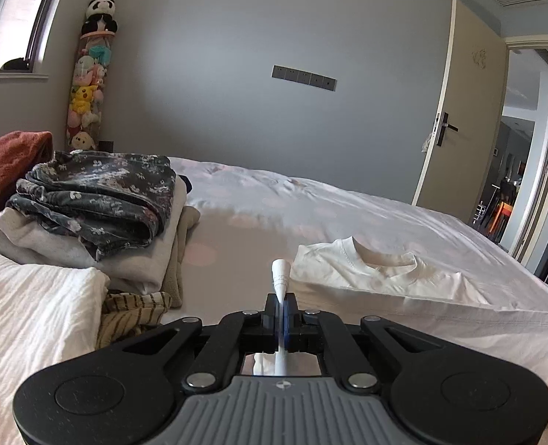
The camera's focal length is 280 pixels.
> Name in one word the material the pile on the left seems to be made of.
Fabric
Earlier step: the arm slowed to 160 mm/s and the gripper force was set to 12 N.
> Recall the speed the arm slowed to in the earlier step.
160 mm/s
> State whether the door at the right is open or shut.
It is open
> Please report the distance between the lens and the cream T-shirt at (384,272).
approximately 0.507 m
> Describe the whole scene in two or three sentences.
A black gripper reaches over a broad surface covered in pale fabric, where a cream garment is spread out. Folded textiles are piled on the left, the top one dark with a pale pattern. Behind them are a grey wall, a tall column of plush toys and a doorway.
